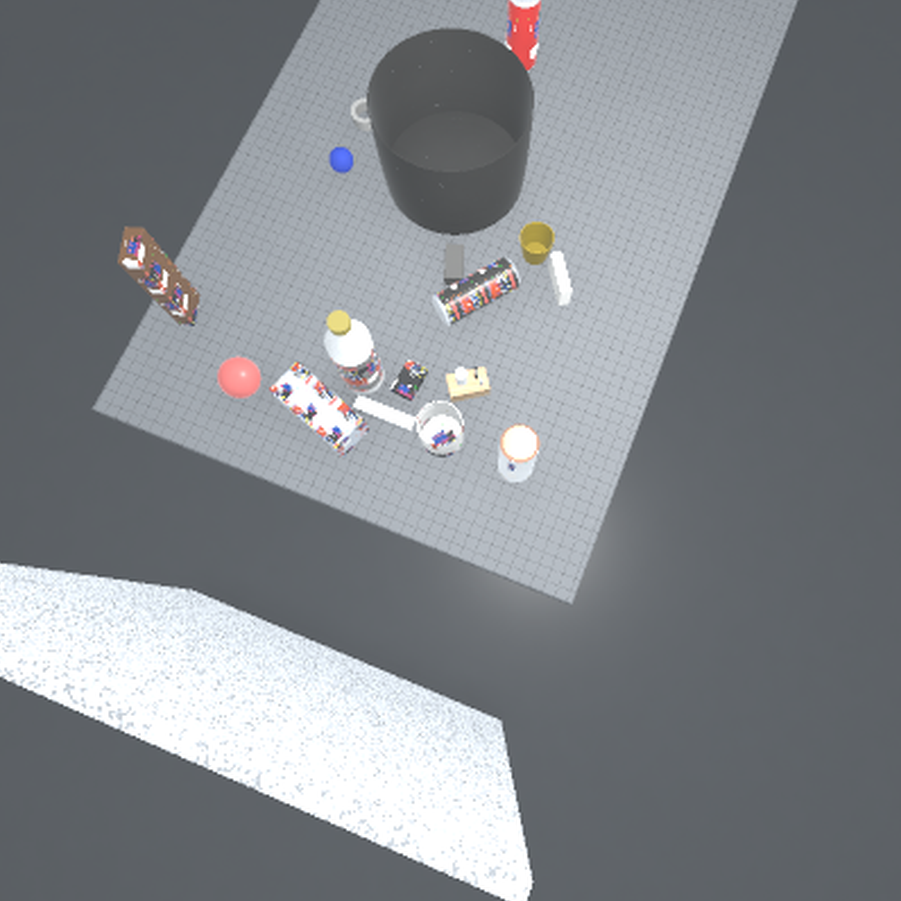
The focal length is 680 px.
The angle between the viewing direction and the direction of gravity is 15 deg.
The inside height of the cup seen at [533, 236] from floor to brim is 4.4 cm.
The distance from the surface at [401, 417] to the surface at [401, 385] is 4.9 cm.
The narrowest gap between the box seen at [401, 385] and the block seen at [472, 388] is 3.1 cm.
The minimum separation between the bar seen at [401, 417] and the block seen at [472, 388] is 6.0 cm.
